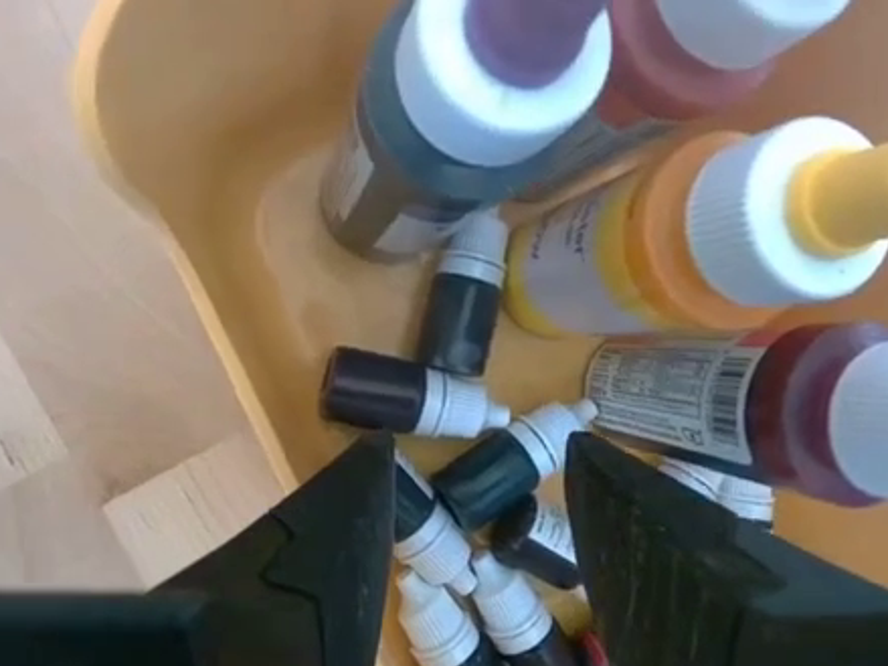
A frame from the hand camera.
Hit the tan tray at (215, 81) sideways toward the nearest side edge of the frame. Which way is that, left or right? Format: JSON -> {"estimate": "left"}
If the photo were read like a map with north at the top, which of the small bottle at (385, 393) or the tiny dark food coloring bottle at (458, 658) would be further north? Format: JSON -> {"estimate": "the small bottle"}
